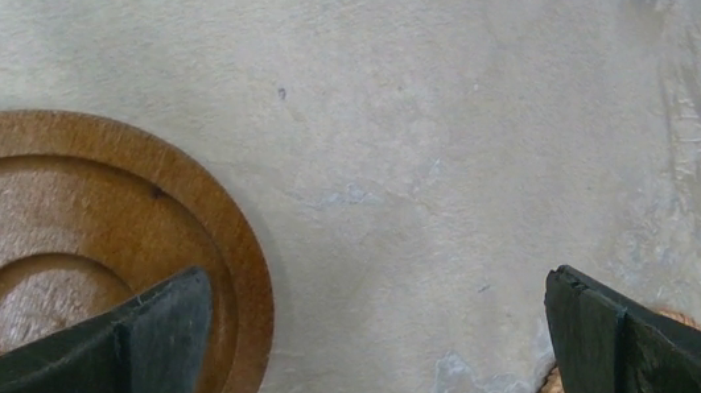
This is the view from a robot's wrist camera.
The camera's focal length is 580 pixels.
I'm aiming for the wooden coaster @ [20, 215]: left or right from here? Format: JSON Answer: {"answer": "left"}
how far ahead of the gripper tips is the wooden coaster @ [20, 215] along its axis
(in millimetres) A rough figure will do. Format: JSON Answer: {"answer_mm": 6}
